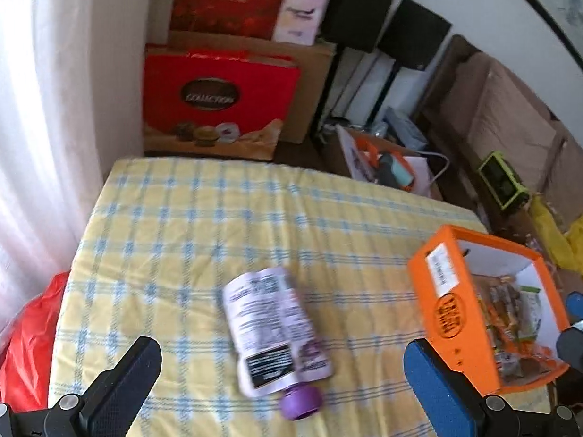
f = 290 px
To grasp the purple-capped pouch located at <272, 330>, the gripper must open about 63 millimetres.
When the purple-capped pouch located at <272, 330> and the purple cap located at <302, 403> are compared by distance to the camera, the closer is the purple cap.
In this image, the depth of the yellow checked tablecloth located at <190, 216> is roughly 287 millimetres.
